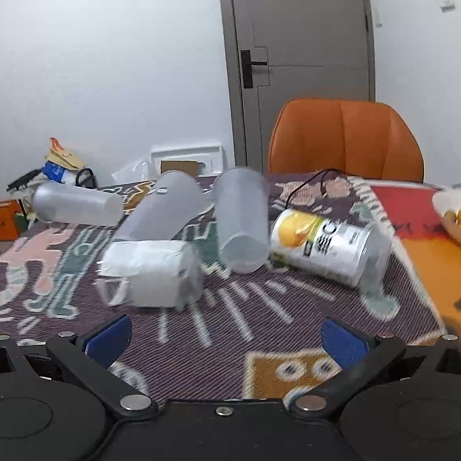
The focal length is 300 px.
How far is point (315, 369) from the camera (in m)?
0.218
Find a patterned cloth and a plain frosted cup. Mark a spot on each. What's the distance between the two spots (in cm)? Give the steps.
Patterned cloth: pixel (250, 339), depth ~ 25.9 cm
Plain frosted cup: pixel (240, 196), depth ~ 37.6 cm
Gap across the image ~ 14.6 cm
Depth gap = 37.6 - 25.9 = 11.7 cm
Straight-line distance = sqrt(gap across the image**2 + depth gap**2) = sqrt(14.6**2 + 11.7**2) = 18.7 cm
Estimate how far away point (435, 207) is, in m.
0.389
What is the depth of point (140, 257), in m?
0.283
